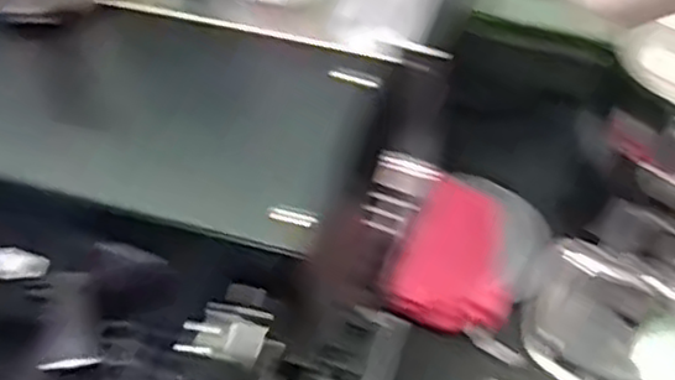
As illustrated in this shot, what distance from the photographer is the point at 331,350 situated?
0.646 metres

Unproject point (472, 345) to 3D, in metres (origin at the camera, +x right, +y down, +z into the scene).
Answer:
(0.120, 0.137, 0.755)

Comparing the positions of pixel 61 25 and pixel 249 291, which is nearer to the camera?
pixel 249 291

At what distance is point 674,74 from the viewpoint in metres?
0.551

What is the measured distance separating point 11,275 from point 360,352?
30.3 centimetres

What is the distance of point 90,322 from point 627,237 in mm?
475

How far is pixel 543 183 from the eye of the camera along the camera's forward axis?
925 mm

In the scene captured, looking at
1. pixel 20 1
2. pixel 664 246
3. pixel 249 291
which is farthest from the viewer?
pixel 664 246

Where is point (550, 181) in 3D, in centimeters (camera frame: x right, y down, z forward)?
(23.3, -1.0, 92.3)

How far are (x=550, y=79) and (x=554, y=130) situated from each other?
56 millimetres

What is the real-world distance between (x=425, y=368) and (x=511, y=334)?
0.080 metres

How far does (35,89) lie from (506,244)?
17.81 inches

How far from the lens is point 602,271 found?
77.8cm

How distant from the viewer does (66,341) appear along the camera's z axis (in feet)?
1.430

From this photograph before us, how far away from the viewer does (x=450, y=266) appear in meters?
0.771

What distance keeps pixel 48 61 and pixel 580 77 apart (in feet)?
1.894

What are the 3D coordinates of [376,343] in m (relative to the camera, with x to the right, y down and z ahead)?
(0.030, 0.117, 0.657)

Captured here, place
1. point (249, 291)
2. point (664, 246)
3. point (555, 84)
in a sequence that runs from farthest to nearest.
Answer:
point (555, 84) → point (664, 246) → point (249, 291)

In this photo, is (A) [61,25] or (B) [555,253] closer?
(A) [61,25]

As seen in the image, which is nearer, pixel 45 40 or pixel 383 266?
pixel 45 40

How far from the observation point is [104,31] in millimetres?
513

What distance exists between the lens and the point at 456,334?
762mm

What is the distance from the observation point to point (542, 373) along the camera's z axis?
29.22 inches
